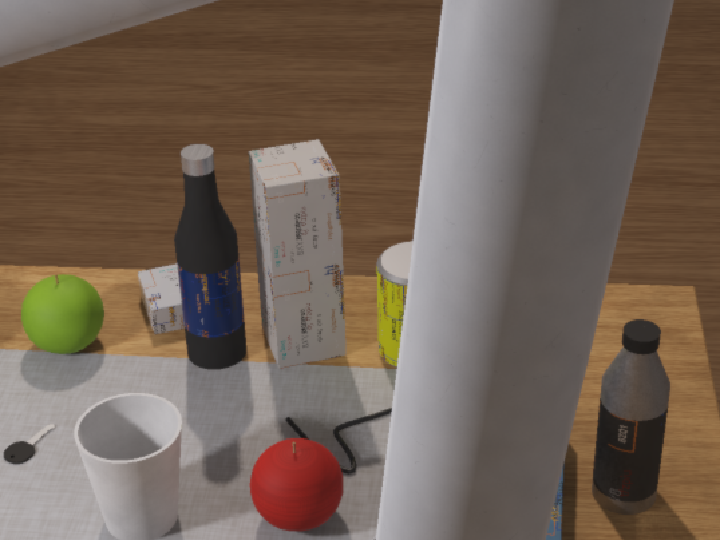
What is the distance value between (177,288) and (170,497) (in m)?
0.323

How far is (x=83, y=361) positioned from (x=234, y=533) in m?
0.298

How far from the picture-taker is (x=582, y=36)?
0.436m

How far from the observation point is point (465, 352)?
524 mm

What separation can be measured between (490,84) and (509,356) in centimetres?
11.4

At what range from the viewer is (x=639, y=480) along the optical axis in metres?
1.169

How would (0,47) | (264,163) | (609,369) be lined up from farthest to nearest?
(264,163), (609,369), (0,47)

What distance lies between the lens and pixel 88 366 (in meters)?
1.379

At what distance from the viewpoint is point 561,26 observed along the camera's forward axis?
1.426ft

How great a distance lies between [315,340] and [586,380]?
0.268 meters

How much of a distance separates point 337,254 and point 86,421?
297mm

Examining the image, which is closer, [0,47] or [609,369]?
[0,47]

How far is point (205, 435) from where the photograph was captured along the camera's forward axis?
1.289 metres

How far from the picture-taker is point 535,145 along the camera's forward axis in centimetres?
46.3

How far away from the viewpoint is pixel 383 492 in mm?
624

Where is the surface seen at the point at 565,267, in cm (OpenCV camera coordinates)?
(7.4, -0.1, 49.7)

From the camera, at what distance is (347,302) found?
1460 mm

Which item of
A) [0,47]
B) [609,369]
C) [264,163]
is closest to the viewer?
[0,47]

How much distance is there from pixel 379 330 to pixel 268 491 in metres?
0.268

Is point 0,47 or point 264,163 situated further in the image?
point 264,163

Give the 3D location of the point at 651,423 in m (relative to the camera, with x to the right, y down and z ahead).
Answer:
(0.239, 0.126, 1.135)

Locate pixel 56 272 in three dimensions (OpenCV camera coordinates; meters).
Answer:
(-0.335, 0.002, 1.521)
